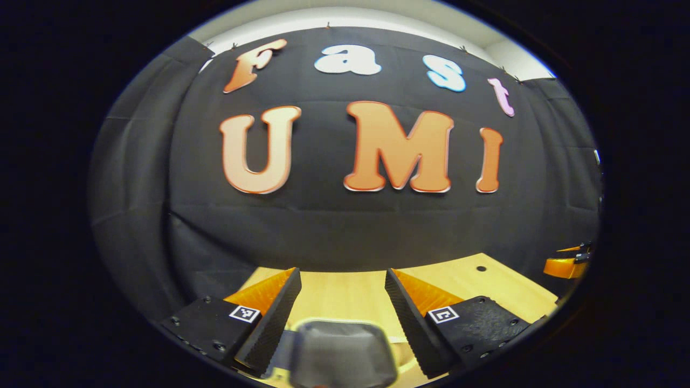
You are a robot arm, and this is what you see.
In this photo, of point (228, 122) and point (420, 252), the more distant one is point (420, 252).
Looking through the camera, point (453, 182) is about 554 mm away.
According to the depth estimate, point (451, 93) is 464 mm from the camera.
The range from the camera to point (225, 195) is 542 mm.
